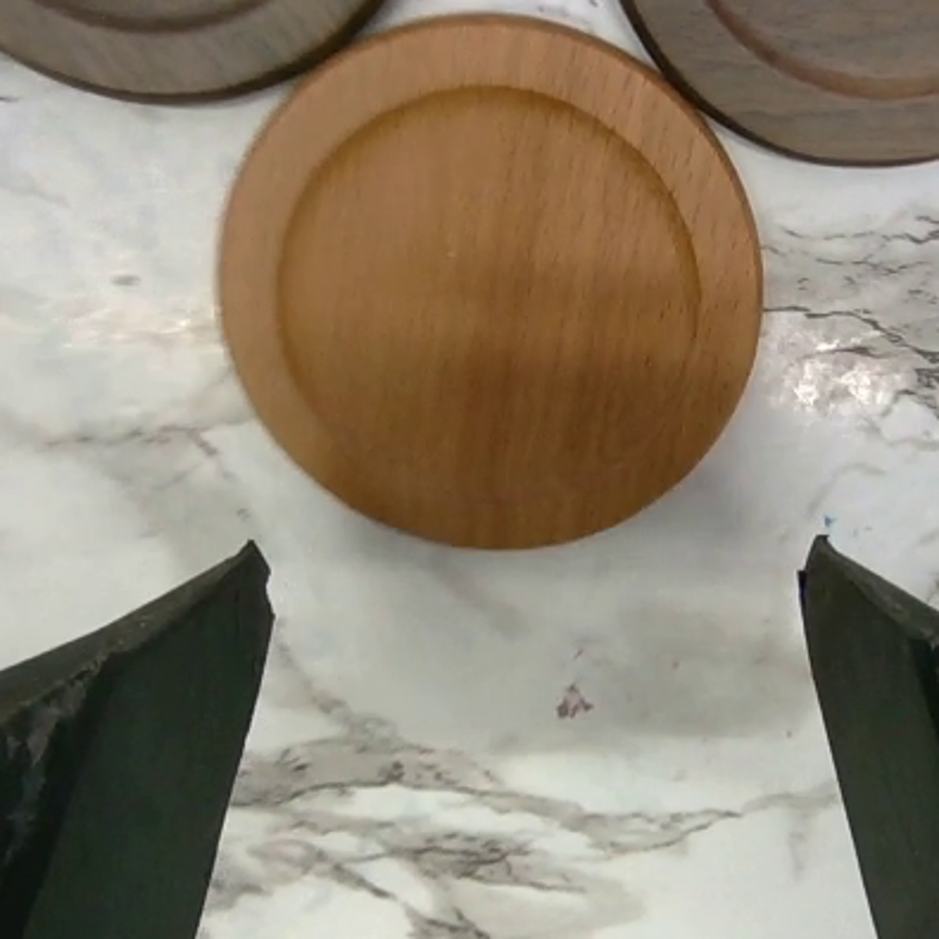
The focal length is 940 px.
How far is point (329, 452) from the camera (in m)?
0.164
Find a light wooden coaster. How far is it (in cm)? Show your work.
Location: (490, 279)
Edge pixels: (299, 91), (684, 476)
Apparent span = √((684 − 299)² + (476 − 91)²) = 544 px
Physical span ≈ 8.9 cm
Depth = focal length × physical span / apparent span = 940 × 8.9 / 544 = 15.4 cm
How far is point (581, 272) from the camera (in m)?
0.153
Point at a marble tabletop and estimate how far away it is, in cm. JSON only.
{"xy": [566, 833], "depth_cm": 20.9}
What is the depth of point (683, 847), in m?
0.212
